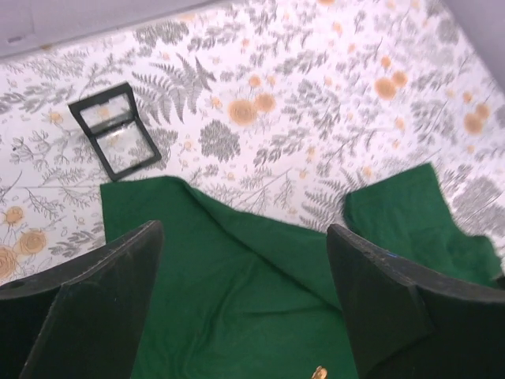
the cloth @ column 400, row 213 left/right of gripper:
Right
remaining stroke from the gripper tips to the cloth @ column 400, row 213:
196 mm
